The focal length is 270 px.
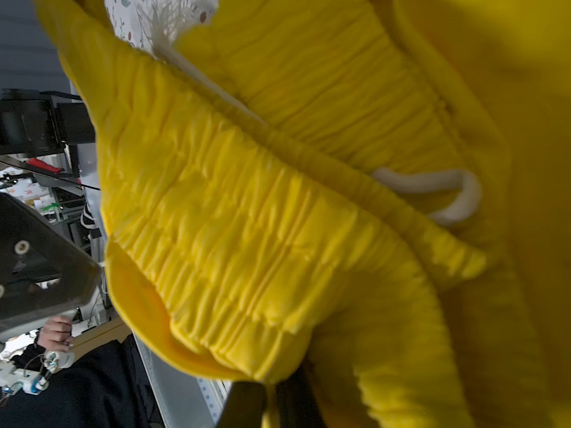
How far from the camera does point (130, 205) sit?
76 millimetres

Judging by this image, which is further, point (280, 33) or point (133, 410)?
point (133, 410)

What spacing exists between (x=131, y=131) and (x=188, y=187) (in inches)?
0.87

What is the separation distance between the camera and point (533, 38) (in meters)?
0.054

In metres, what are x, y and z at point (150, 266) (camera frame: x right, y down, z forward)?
(-0.040, 0.014, 0.077)

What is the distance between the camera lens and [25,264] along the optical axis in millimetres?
130

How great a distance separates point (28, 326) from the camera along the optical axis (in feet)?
0.426

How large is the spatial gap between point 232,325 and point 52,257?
12.0 centimetres

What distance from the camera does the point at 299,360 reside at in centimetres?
7.4

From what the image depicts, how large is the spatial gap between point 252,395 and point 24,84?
2.793 ft

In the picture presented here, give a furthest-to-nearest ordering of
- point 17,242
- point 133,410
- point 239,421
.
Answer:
point 133,410 > point 17,242 > point 239,421

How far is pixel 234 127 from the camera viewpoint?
6.7 centimetres

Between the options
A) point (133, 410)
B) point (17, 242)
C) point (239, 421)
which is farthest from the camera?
point (133, 410)

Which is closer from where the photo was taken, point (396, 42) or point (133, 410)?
point (396, 42)

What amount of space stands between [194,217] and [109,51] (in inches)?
1.98

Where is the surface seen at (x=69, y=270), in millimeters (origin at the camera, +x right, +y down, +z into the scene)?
(-109, 26, 130)

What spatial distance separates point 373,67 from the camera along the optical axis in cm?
6.6

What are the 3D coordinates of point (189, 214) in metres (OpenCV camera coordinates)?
(-0.026, 0.000, 0.071)

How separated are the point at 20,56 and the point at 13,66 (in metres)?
0.027

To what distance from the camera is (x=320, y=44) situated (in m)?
0.068

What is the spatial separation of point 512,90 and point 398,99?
2.3 centimetres

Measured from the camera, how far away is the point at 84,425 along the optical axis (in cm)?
84.3

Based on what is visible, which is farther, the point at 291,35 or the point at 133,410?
the point at 133,410
